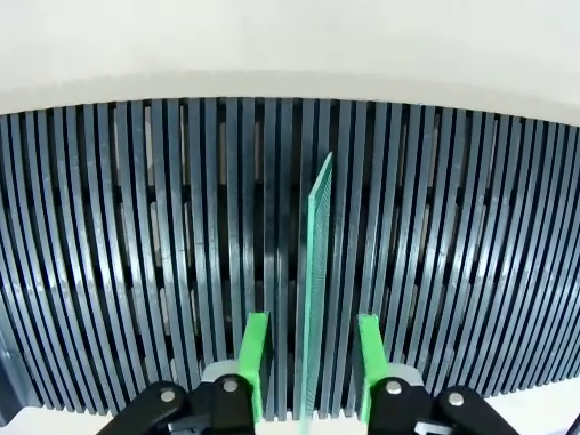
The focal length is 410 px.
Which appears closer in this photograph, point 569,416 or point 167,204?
point 167,204

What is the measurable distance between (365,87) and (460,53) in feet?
0.179

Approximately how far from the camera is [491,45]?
0.601ft

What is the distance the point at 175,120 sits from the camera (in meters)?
0.165

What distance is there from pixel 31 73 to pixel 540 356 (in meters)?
0.348

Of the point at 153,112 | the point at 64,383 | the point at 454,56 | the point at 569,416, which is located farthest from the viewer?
the point at 569,416

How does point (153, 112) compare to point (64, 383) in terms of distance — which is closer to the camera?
point (153, 112)

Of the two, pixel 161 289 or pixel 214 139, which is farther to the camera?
pixel 161 289

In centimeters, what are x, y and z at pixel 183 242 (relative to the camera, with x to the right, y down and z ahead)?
(-4.8, 1.1, 18.1)

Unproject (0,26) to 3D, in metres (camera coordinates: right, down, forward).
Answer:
(-0.153, -0.101, 0.160)

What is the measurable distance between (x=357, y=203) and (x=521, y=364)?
16.6cm

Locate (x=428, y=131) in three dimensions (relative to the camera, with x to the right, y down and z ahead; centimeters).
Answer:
(6.2, -3.9, 17.3)

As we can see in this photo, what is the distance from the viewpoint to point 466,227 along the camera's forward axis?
0.622ft

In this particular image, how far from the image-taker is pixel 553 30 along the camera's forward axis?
181 millimetres

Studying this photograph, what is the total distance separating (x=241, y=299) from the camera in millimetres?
194

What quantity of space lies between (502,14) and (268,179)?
0.499 feet

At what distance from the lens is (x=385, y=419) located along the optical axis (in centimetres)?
9.1

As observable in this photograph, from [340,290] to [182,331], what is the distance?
0.273ft

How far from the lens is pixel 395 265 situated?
0.635ft

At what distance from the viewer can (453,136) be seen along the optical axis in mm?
175

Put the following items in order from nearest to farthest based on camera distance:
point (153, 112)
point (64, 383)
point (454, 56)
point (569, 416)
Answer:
1. point (153, 112)
2. point (454, 56)
3. point (64, 383)
4. point (569, 416)

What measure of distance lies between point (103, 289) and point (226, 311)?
0.064 m

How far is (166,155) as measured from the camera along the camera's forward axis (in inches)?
6.78
